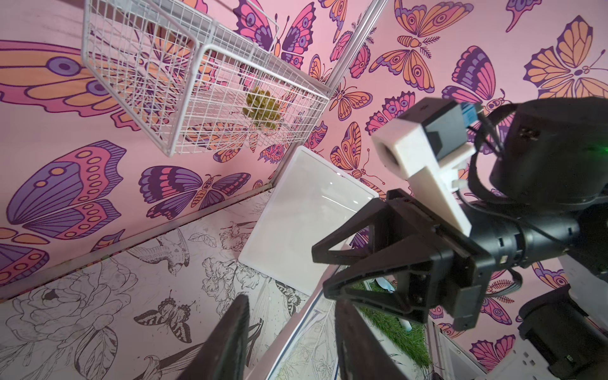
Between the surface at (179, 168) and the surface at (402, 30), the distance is 0.733 metres.
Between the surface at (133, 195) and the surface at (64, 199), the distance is 0.098 metres.
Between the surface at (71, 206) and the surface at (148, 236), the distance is 0.163 metres.
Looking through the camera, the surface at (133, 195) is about 0.400 metres away.
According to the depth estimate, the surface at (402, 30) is 0.650 metres from the camera.
